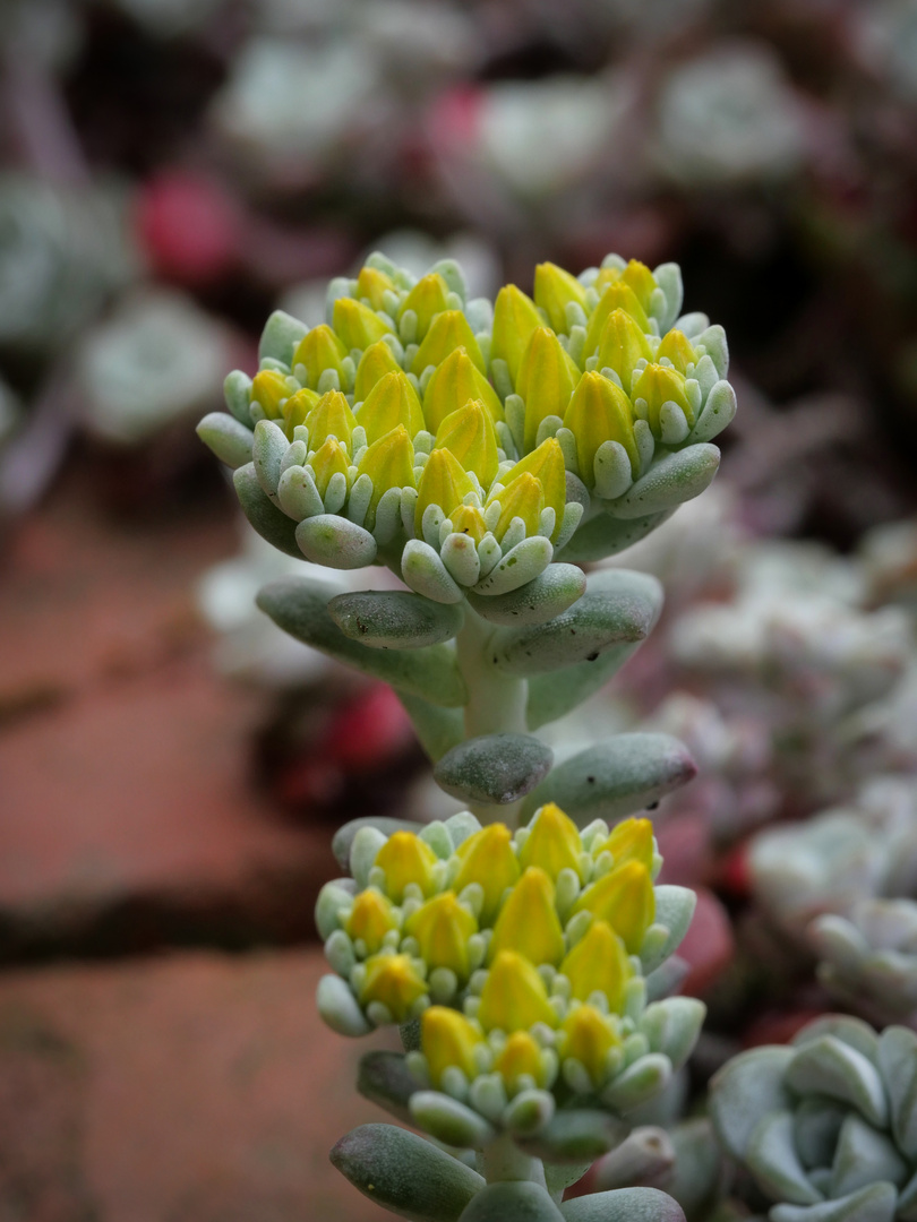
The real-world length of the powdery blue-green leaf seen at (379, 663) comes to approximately 1.9 cm.
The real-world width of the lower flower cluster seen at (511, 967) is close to 2.7 cm.
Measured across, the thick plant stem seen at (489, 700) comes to 0.5 cm.
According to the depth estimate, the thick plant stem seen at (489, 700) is 15.3 cm from the camera.
